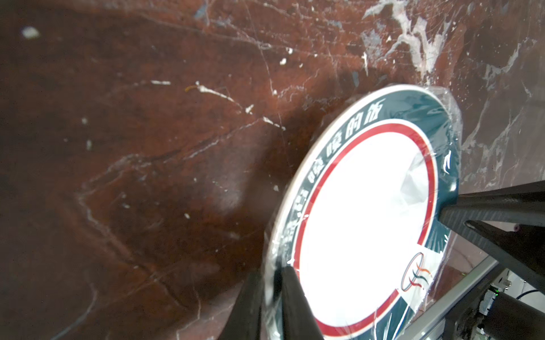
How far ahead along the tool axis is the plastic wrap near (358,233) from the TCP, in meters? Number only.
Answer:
0.035
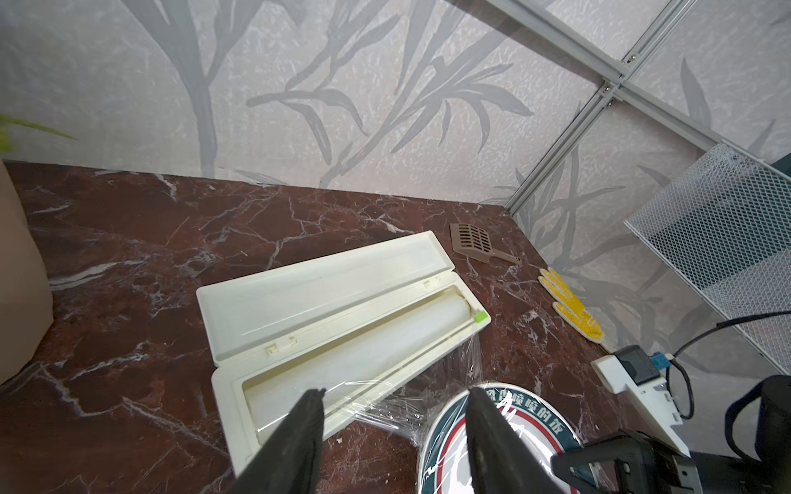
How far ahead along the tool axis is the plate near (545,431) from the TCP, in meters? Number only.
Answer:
0.121
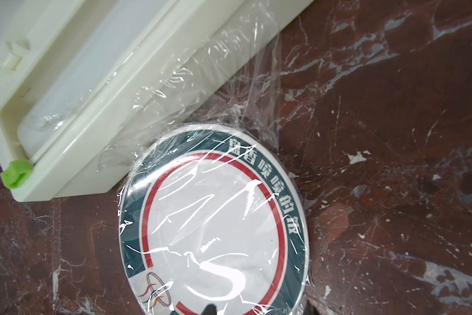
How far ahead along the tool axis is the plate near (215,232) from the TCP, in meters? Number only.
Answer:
0.103
